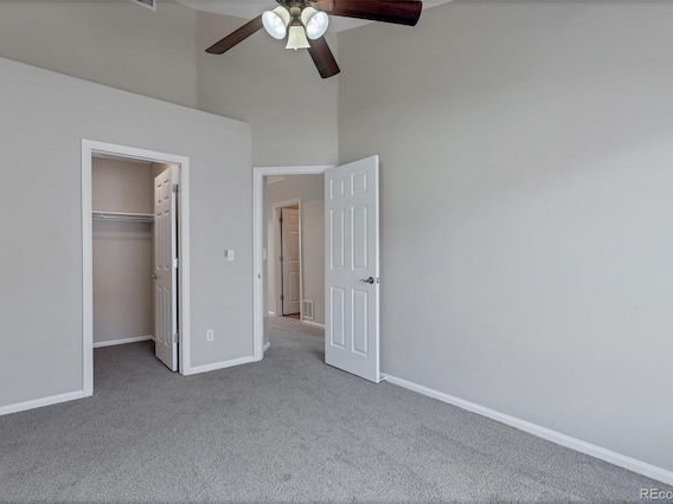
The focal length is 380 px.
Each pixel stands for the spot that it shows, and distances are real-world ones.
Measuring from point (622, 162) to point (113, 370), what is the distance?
4.30 m

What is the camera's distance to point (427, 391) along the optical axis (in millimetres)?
3058

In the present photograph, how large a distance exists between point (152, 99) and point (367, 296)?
256 cm

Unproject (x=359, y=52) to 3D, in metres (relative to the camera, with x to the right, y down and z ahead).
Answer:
(0.22, -1.89, 3.64)

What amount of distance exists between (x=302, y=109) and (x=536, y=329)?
294cm

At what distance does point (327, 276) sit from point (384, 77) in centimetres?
192

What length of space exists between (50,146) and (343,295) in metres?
2.62

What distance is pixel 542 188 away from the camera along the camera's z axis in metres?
2.37

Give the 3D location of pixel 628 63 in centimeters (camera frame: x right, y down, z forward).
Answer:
(155, -100, 203)

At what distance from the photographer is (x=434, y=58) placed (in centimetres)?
301

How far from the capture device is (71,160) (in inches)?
117

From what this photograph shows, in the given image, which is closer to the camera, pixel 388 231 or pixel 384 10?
pixel 384 10

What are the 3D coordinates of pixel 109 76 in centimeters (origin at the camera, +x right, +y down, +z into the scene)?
(-222, -172, 377)

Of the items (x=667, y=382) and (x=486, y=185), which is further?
(x=486, y=185)

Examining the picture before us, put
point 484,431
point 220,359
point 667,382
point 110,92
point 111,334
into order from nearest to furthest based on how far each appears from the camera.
point 667,382 < point 484,431 < point 110,92 < point 220,359 < point 111,334

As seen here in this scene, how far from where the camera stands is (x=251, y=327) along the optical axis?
3.96 m

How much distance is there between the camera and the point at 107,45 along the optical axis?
12.2ft

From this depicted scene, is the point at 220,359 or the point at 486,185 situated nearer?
the point at 486,185

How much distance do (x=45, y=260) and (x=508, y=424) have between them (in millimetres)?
3474

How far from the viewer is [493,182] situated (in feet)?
8.60

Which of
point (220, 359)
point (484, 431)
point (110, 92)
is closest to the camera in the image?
point (484, 431)

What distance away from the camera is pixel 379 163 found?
346cm

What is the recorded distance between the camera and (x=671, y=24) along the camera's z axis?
1.90 m
